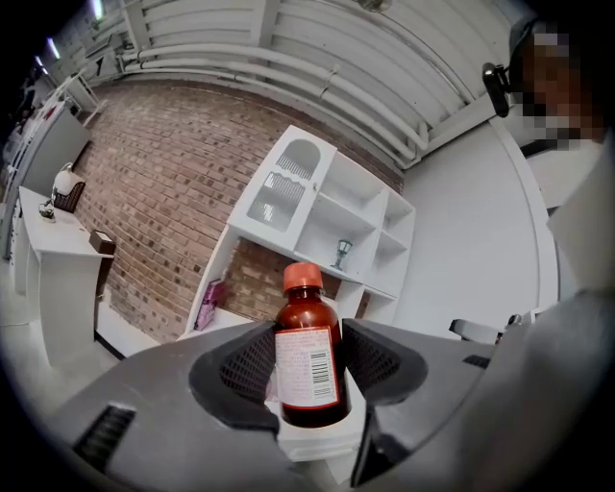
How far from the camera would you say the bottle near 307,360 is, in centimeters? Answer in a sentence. That's 8.6cm.
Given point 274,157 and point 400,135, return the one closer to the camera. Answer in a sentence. That would be point 274,157.
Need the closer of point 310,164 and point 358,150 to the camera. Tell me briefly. Looks like point 310,164.
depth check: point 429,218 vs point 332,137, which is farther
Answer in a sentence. Point 332,137 is more distant.
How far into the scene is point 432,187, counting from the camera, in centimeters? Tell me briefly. Depth: 100.1cm.
